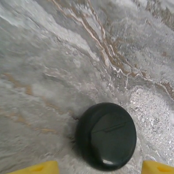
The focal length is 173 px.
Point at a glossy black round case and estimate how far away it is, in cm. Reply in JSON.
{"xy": [106, 136], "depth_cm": 11.6}
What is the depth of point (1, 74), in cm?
10.4
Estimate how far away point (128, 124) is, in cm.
12.8
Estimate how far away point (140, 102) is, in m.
0.167
